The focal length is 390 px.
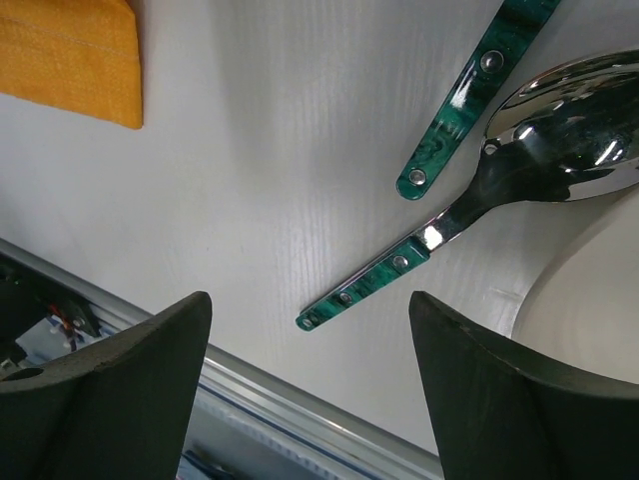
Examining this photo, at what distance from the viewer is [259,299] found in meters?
0.263

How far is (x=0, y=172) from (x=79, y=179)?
0.120 m

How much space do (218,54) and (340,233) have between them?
0.308 ft

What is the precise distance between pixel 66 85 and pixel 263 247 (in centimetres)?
13.0

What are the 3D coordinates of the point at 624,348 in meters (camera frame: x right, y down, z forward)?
(0.121, 0.042, 0.154)

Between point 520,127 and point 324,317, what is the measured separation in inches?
5.86

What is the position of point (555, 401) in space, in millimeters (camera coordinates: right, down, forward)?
(37, 25, 60)

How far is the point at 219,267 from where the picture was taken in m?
0.261

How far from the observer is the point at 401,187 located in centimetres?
15.3

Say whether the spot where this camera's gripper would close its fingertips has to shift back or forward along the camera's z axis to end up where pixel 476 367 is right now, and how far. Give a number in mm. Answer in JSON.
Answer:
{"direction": "back", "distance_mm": 60}

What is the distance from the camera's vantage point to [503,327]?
0.582 ft

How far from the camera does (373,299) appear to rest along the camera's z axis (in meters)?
0.207

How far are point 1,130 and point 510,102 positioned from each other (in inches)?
13.51

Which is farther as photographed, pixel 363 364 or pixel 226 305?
pixel 226 305

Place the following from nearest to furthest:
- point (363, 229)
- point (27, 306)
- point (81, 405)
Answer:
point (81, 405) → point (363, 229) → point (27, 306)

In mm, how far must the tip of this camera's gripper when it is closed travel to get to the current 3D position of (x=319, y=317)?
85

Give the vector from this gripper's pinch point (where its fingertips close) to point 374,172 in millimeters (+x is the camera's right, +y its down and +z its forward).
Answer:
(26, -49, 9)

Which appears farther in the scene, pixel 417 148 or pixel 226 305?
pixel 226 305

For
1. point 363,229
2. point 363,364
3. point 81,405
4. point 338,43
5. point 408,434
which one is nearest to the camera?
point 81,405

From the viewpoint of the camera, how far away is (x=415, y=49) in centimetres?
12.3

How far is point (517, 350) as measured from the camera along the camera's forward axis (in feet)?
0.297

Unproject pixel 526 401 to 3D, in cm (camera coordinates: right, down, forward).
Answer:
(3.7, 2.8, 6.8)

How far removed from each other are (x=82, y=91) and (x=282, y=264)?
0.137 meters

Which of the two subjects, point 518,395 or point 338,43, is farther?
point 338,43

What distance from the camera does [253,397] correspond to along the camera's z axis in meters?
0.373

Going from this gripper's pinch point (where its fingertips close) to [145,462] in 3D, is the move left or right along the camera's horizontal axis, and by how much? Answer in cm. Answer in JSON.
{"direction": "left", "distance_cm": 3.7}

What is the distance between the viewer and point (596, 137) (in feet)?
0.336
